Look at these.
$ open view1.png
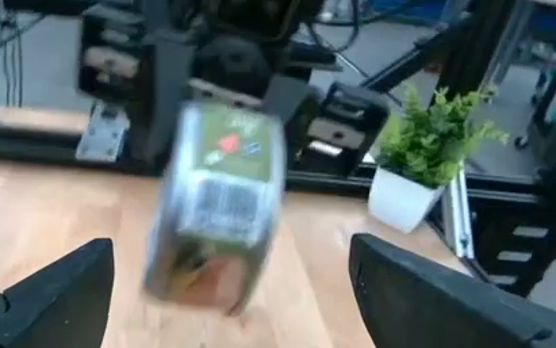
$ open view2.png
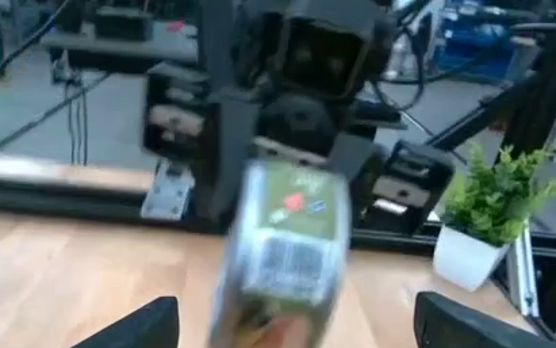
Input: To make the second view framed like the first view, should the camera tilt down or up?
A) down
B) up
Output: A) down
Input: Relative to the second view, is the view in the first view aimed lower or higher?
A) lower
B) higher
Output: A) lower
